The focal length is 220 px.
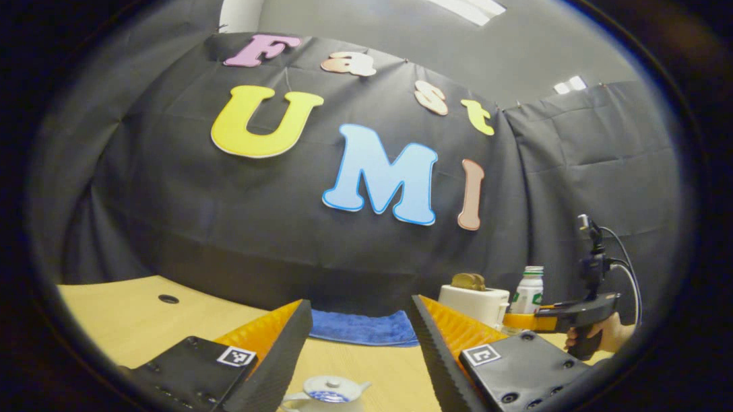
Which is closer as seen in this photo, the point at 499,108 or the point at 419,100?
the point at 419,100

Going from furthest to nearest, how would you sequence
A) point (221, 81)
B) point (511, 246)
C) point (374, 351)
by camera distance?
point (511, 246), point (221, 81), point (374, 351)

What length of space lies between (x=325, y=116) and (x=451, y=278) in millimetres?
761

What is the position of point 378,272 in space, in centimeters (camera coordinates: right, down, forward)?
(3.7, 21.6, 59.1)

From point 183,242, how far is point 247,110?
19.99 inches

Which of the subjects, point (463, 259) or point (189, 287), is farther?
point (463, 259)

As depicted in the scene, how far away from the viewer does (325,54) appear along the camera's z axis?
743mm

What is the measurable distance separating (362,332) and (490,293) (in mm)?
342

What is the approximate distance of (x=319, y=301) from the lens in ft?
1.738

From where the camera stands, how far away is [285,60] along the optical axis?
2.197ft

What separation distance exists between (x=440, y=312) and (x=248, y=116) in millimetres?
737

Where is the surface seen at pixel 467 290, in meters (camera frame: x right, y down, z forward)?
(0.288, 0.268, 0.516)

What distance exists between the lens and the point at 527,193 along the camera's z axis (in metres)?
0.834

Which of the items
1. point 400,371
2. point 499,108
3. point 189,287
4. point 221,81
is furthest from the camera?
point 499,108

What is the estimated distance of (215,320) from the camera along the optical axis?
33.7cm

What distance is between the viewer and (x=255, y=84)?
59.7 centimetres

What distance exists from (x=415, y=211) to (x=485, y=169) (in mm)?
473

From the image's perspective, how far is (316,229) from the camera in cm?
56.3

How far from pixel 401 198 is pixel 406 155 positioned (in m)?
0.178

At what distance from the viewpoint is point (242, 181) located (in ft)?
1.713

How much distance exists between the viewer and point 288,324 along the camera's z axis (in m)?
0.102

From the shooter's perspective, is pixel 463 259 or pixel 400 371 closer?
pixel 400 371

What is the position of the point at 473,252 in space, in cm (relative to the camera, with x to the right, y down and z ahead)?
(40.8, 19.6, 73.1)
